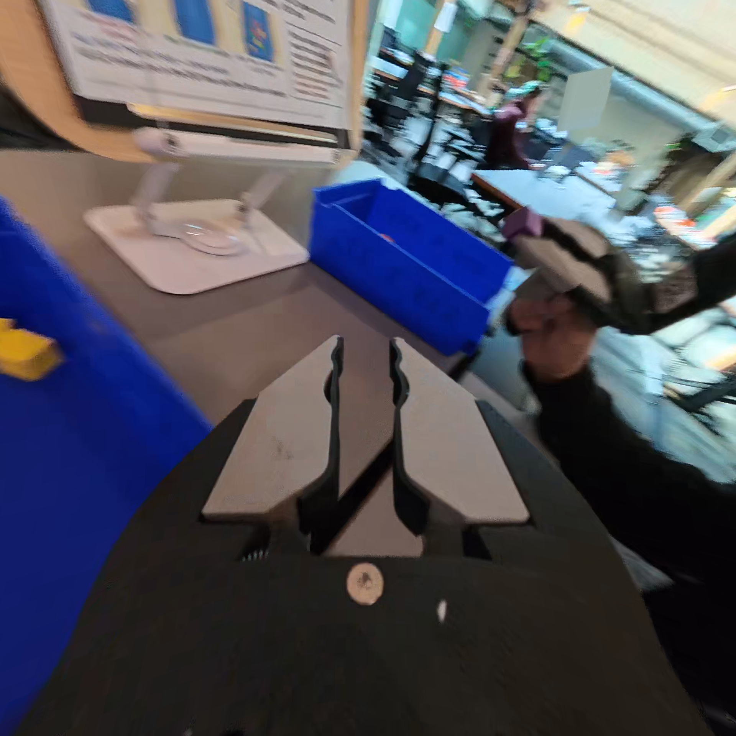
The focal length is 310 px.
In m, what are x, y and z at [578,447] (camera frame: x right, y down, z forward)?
(0.264, 0.099, 0.388)

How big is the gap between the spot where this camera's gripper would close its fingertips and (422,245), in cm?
48.0

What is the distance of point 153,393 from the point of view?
18.6 cm

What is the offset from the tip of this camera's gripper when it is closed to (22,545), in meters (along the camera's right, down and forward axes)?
(-0.202, 0.119, 0.028)

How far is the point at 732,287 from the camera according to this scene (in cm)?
23.2

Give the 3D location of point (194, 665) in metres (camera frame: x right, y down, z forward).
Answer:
(-0.023, 0.040, 0.041)

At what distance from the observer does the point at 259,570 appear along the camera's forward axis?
0.168ft

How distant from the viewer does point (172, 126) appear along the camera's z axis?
245 millimetres

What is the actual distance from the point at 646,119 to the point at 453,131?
16.187 feet

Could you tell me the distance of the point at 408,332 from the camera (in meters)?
0.463

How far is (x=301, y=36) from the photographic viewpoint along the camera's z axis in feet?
0.989

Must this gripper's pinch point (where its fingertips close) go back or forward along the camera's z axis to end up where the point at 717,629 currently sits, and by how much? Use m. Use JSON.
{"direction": "forward", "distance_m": 0.142}

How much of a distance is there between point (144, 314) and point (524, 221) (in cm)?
35.7

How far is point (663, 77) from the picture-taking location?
443.5 centimetres

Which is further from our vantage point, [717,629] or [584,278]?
[717,629]

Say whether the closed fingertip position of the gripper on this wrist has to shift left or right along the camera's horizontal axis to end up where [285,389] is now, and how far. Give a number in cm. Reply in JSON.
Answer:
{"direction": "left", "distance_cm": 2.6}

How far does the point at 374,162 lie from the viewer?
141.91 inches

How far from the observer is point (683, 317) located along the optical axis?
0.272 meters

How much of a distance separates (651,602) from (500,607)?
478mm

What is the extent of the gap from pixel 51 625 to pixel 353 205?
1.830ft

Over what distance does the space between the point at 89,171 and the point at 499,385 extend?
0.641 meters

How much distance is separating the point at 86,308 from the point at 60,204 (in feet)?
0.964

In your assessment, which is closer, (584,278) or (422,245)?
(584,278)

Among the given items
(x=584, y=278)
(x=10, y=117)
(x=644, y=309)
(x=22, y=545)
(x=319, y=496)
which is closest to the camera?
(x=319, y=496)

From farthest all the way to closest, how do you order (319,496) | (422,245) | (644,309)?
(422,245), (644,309), (319,496)

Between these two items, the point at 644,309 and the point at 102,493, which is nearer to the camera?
the point at 102,493

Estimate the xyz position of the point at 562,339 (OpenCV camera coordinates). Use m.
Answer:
(0.205, -0.030, 0.324)
